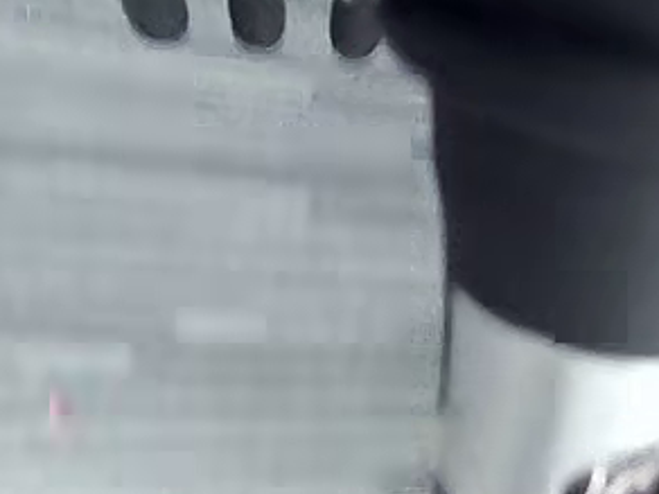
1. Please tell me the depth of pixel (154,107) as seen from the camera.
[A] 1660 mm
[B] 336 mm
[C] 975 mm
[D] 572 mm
D
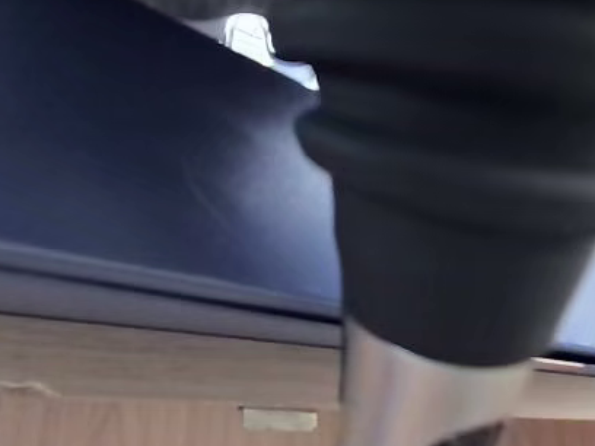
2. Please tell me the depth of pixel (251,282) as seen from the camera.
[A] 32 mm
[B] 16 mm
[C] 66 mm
C
